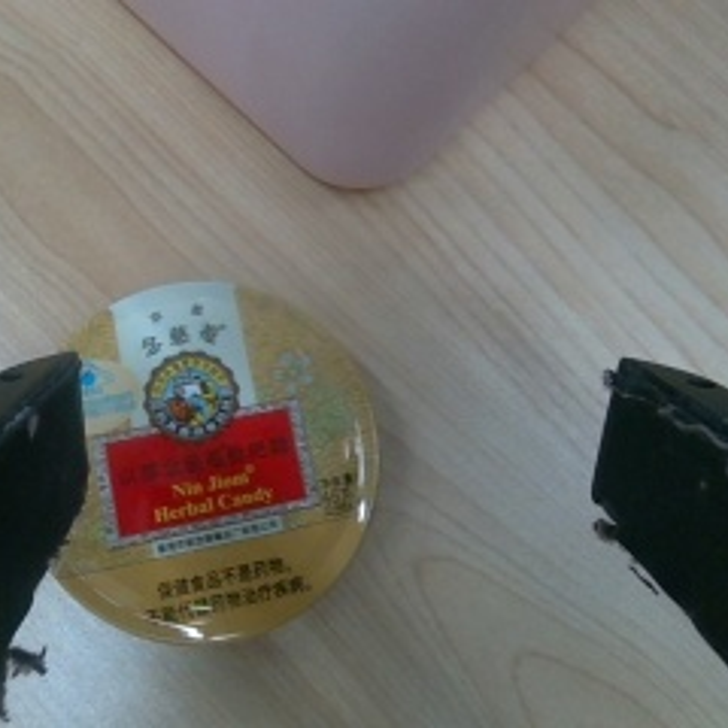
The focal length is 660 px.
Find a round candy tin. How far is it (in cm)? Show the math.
Pixel: (229, 417)
Endpoints: (208, 641), (232, 287)
Apparent size = √((232 − 208)² + (641 − 287)²) = 355 px
Physical size ≈ 6.8 cm
Distance from the camera = focal length × physical size ÷ apparent size = 660 × 6.8 ÷ 355 = 12.6 cm
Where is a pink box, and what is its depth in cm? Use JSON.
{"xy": [359, 77], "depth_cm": 11.9}
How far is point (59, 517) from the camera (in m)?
0.088
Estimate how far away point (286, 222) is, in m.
0.162
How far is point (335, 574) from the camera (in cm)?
12.3
